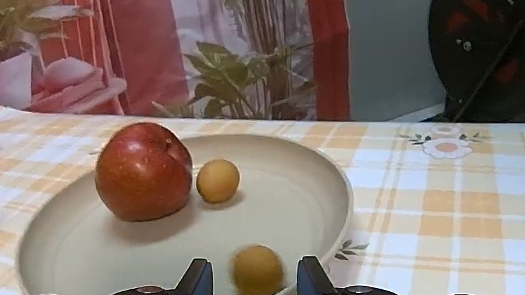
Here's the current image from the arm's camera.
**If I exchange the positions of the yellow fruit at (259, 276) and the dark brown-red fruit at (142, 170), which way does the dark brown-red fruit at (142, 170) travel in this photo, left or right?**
Right

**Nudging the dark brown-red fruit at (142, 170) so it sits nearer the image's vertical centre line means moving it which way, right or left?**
Right

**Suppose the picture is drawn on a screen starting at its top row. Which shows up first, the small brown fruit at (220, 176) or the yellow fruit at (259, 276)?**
The small brown fruit

